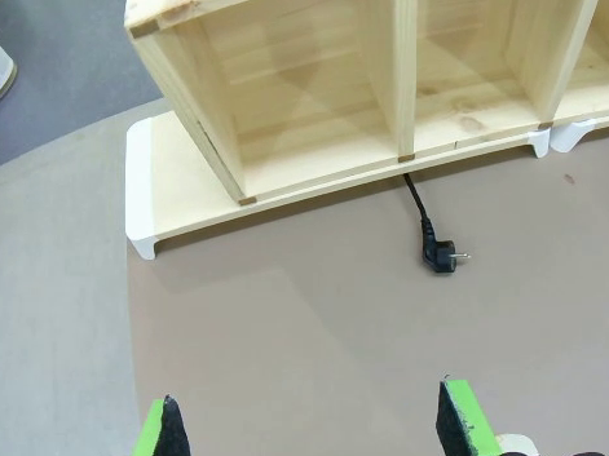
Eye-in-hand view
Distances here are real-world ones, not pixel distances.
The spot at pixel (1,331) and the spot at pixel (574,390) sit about 57.5 inches from each other.
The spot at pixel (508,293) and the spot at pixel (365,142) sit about 9.6 inches from each other.
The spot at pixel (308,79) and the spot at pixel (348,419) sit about 16.6 inches from each other.
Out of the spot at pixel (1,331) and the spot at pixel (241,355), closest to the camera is the spot at pixel (241,355).
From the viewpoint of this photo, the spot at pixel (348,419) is 18.8 inches away.
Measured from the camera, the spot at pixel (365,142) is 21.3 inches away.
